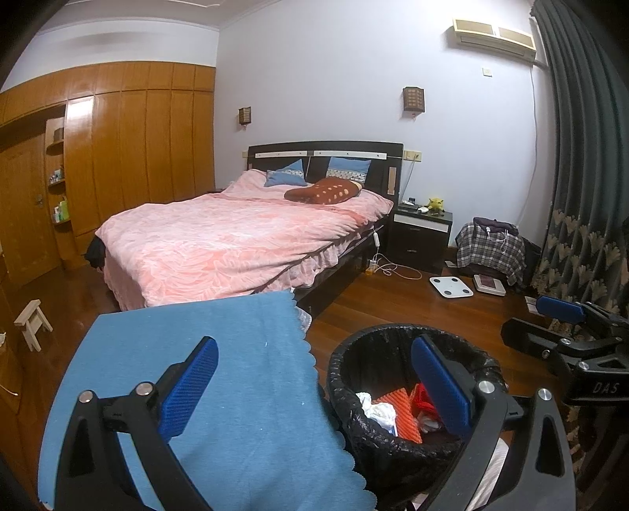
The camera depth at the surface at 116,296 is 112.6 centimeters.
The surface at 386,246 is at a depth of 196.6 centimeters.
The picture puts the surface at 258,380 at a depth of 38.2 centimeters.
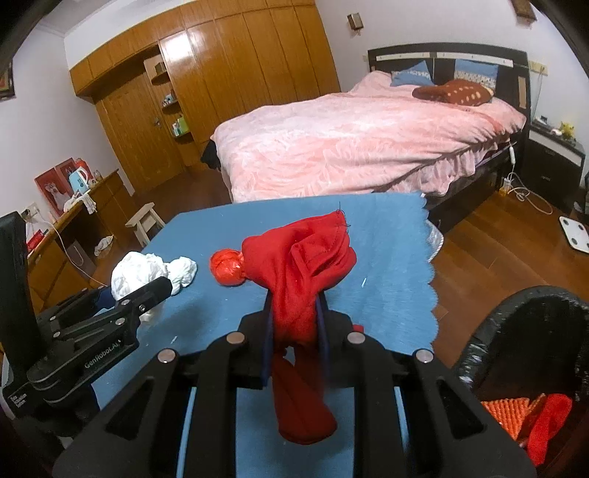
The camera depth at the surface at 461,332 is 55.5 centimeters.
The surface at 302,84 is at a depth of 266.4 centimeters.
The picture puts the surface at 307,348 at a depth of 10.2 centimeters.
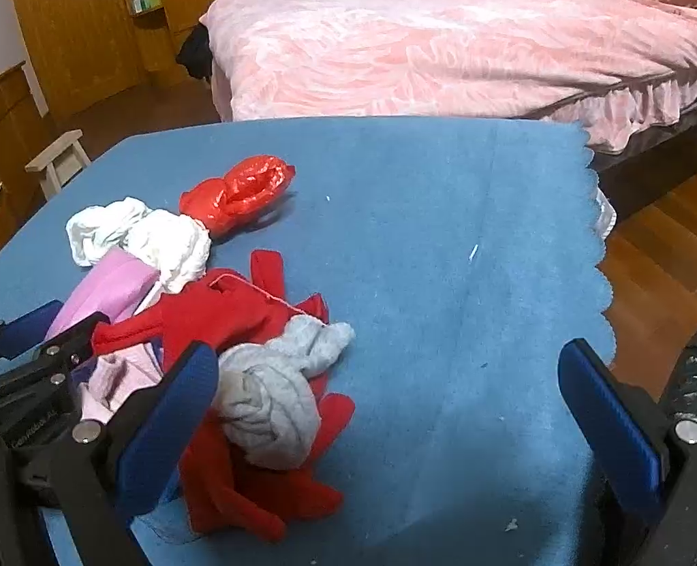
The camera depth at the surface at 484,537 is 13.8 centimeters.
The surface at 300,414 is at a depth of 13.9 centimeters.
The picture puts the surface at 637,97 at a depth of 67.6 centimeters.
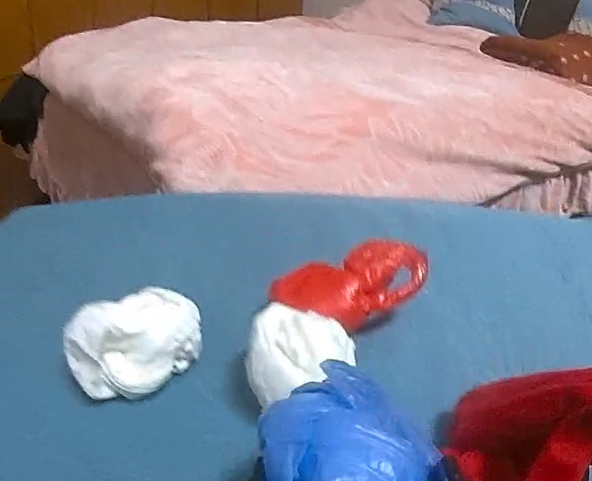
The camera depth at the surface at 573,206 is 100.1 centimeters.
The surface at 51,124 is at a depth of 126.6 centimeters.
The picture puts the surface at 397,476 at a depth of 9.9 centimeters.
